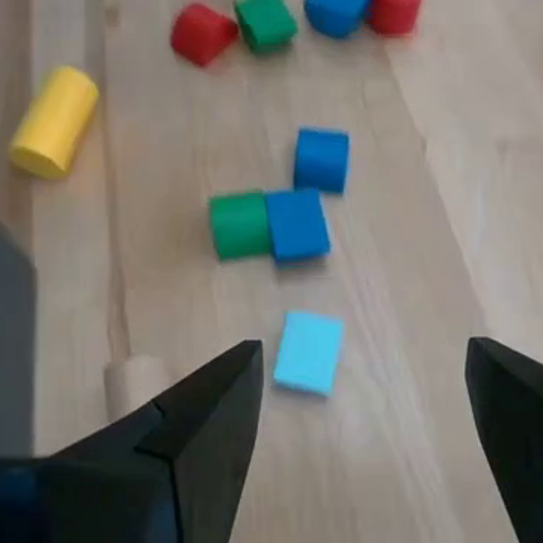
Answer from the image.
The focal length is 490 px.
Which way, left or right, would the tan cylinder near 142,376 travel in the picture if someone kicked it straight at the light blue cube near 309,352? right
If the light blue cube near 309,352 and the tan cylinder near 142,376 swapped places, which one would move rightward in the picture, the tan cylinder near 142,376 or the light blue cube near 309,352? the tan cylinder
